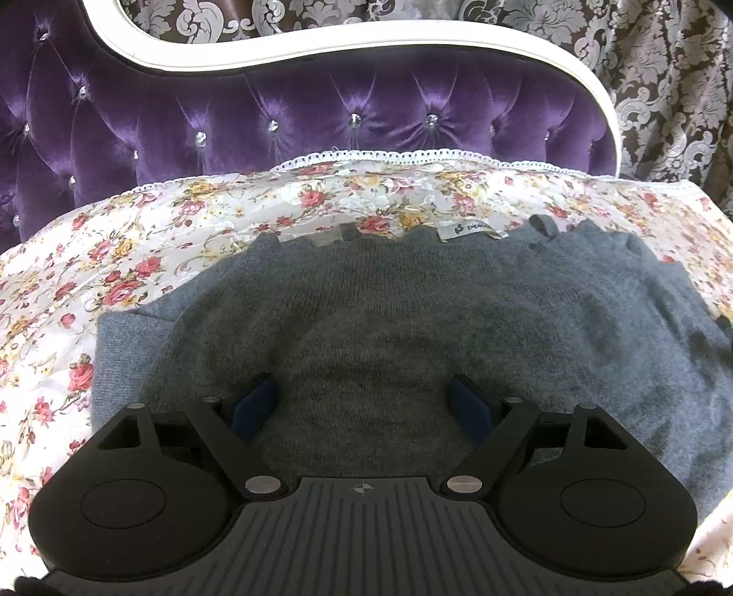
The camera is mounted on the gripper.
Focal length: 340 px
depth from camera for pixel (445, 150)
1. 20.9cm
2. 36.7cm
2.

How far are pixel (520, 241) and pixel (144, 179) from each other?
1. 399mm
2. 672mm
1.

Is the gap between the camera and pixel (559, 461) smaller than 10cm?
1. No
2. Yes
2.

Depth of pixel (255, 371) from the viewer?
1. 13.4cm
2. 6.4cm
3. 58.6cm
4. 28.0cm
1.

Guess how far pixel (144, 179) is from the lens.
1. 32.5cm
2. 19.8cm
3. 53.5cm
1.

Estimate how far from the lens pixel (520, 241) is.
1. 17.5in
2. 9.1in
2.

